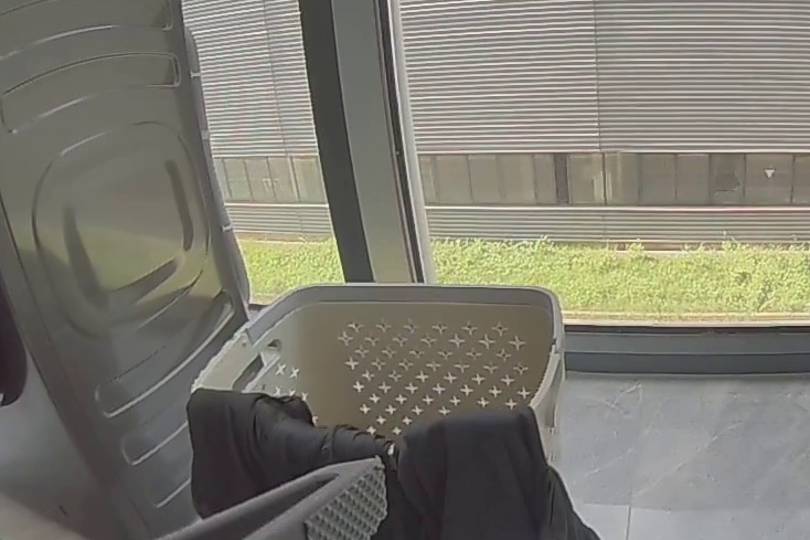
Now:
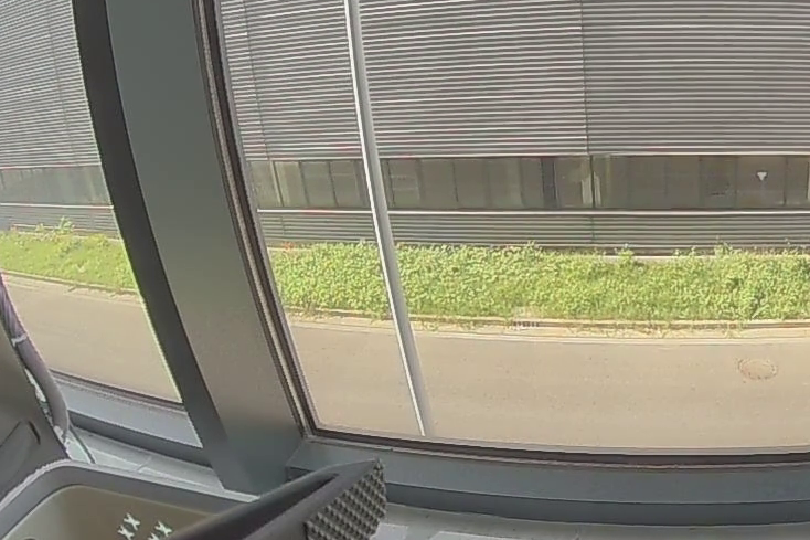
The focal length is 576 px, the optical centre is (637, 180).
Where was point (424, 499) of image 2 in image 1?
hidden
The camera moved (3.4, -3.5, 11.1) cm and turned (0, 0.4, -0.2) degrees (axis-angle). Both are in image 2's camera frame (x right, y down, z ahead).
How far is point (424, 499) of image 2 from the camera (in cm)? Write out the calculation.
In image 1: hidden, so can't triangulate
Depth by eye: about 72.8 cm
